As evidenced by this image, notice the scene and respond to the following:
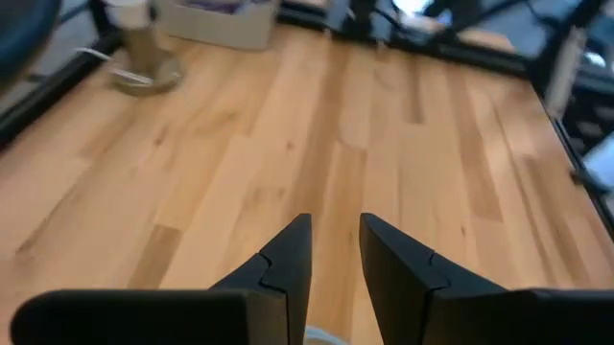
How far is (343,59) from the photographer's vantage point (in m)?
0.56

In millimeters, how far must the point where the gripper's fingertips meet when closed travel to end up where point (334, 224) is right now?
234

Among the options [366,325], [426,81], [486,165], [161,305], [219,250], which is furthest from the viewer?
[426,81]

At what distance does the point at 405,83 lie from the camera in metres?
0.54

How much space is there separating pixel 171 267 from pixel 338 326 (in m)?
0.16

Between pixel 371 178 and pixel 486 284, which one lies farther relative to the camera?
pixel 371 178

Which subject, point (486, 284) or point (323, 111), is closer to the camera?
point (486, 284)

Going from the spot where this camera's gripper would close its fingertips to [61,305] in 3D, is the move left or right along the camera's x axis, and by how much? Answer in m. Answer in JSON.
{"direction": "left", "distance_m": 0.038}

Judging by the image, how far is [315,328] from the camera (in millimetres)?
271

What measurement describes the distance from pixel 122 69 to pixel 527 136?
0.62m

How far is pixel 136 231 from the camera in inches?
11.91

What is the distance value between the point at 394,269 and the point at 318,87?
44.8 centimetres

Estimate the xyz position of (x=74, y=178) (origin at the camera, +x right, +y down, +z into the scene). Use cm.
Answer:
(-25.0, 0.4, 32.8)

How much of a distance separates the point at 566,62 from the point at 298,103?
0.48 m

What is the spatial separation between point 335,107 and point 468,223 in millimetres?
241

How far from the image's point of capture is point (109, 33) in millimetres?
466

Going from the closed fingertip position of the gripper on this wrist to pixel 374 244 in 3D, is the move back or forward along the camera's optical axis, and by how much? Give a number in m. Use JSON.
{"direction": "back", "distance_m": 0.022}

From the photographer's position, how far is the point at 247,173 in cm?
36.7

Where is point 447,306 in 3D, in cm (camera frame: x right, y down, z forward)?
(2.3, 2.2, 5.2)

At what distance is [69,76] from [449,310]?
514 millimetres

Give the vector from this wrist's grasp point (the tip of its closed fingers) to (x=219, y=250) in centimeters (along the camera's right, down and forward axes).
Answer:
(-9.8, 5.4, 19.4)

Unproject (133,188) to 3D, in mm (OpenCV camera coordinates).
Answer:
(-188, 14, 332)

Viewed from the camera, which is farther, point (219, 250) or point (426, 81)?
point (426, 81)

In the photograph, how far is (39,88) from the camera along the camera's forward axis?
380 millimetres

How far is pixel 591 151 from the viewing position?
682 millimetres

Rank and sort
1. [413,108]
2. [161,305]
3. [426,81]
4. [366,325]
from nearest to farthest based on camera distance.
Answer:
[161,305], [366,325], [413,108], [426,81]

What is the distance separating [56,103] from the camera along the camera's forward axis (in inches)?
15.26
